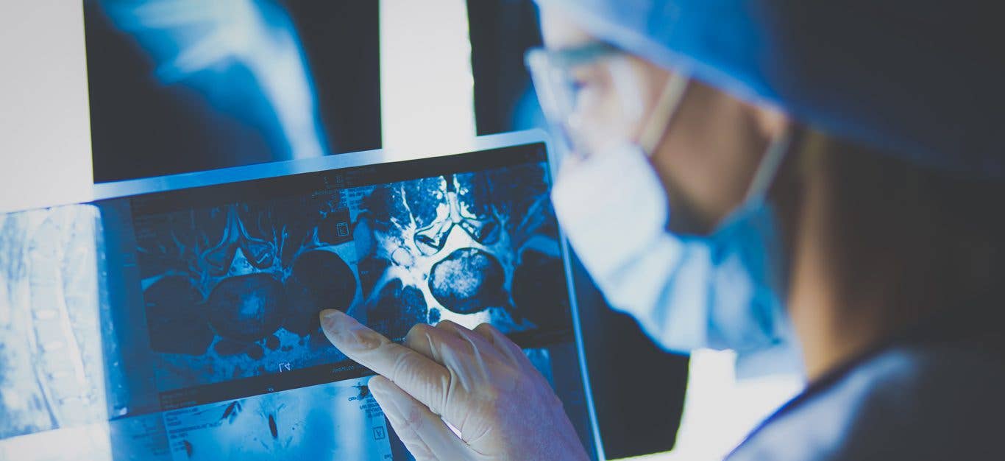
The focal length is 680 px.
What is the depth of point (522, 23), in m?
0.363
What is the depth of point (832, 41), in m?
0.358
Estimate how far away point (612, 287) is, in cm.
37.8
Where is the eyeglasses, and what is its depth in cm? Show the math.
Location: (563, 79)
Opposite edges: (548, 121), (577, 46)
Size in pixels = √((577 - 548)² + (121 - 46)²) = 80 px
Real size ≈ 4.3 cm
Distance from the camera = focal length · real size / size in pixels = 680 · 4.3 / 80 = 36.5 cm
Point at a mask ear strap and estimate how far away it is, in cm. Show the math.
Location: (663, 112)
Opposite edges: (643, 151), (683, 73)
Size in pixels = √((683 - 643)² + (151 - 73)²) = 88 px
Real size ≈ 4.7 cm
Distance from the camera = focal length · real size / size in pixels = 680 · 4.7 / 88 = 36.3 cm
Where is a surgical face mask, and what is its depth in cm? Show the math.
Location: (669, 262)
Opposite edges: (578, 163), (797, 361)
Size in pixels = √((797 - 578)² + (361 - 163)²) = 295 px
Real size ≈ 16.2 cm
Distance from the camera = focal length · real size / size in pixels = 680 · 16.2 / 295 = 37.3 cm
